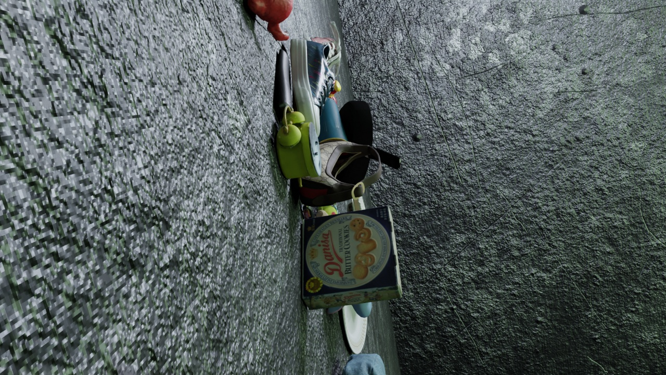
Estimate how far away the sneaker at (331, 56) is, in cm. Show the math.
Opposite edges: (308, 38), (337, 75)
Real span parallel to the image plane ≈ 10.7 cm
Span in the image = √((337 - 308)² + (75 - 38)²) = 47 px
Focal length ≈ 480 px
Distance from the camera = focal length × real span / span in the image = 480 × 10.7 / 47 = 109.3 cm
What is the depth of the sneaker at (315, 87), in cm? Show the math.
Opposite edges: (312, 40), (318, 134)
Real span parallel to the image plane ≈ 16.4 cm
Span in the image = √((318 - 312)² + (134 - 40)²) = 94 px
Distance from the camera = focal length × real span / span in the image = 480 × 16.4 / 94 = 83.7 cm
